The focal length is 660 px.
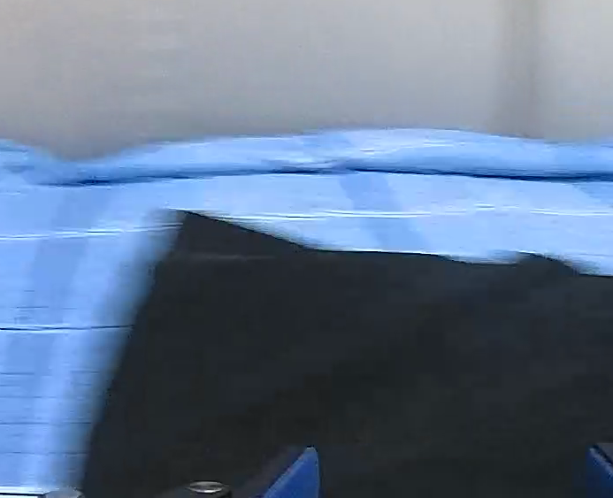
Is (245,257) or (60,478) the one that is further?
(245,257)

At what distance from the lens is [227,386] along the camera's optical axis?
0.271 m

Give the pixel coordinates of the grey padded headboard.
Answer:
(248, 3)

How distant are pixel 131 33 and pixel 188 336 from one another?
343mm

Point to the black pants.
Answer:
(460,357)

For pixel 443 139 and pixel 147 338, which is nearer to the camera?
pixel 147 338

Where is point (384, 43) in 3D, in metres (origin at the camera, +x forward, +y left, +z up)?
(0.563, -0.063, 0.181)

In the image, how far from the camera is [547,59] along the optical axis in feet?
1.938

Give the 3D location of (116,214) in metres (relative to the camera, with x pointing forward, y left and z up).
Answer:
(0.459, 0.136, 0.026)

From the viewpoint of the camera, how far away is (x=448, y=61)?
0.575m

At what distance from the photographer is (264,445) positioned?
9.36 inches

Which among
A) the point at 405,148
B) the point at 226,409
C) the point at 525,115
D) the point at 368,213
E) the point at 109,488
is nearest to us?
the point at 109,488

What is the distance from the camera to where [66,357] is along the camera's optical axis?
30.1 centimetres

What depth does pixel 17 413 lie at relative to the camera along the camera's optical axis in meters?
0.268

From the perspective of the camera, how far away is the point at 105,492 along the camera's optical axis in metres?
0.219

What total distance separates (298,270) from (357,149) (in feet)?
0.714

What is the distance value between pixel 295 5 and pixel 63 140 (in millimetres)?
231

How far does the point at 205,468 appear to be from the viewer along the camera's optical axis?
228 millimetres

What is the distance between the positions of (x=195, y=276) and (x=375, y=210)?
167 millimetres
